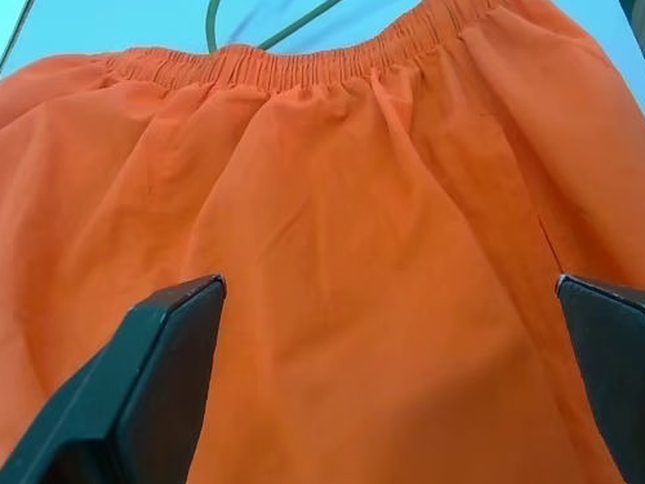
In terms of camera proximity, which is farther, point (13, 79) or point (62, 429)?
point (13, 79)

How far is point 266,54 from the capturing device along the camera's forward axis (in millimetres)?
266

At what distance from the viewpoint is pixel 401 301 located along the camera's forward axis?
0.563 feet

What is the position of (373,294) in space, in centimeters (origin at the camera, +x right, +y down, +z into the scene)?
(1.8, 1.9, 17.6)

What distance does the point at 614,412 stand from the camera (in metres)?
0.081

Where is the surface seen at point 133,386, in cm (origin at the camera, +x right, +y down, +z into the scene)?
(-2.4, 1.9, 6.5)

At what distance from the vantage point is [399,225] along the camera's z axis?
0.615 ft

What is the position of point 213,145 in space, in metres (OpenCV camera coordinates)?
(-0.049, -0.043, 0.232)

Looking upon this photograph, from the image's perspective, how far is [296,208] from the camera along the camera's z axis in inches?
8.06

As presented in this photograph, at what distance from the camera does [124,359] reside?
0.226 ft

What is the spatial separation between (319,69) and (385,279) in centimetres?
12.4

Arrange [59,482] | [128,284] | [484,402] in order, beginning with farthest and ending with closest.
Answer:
[128,284] > [484,402] > [59,482]

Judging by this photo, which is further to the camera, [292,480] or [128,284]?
[128,284]

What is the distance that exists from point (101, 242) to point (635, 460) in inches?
7.94

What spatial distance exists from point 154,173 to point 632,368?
0.201 meters

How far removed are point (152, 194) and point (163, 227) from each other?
1.8cm

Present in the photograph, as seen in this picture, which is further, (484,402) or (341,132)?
(341,132)

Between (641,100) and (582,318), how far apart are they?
16.3 cm

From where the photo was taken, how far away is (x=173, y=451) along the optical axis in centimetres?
7.5

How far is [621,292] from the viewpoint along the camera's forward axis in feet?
0.279

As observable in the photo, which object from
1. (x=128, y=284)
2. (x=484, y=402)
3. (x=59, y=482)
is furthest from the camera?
(x=128, y=284)

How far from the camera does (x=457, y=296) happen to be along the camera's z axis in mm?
165
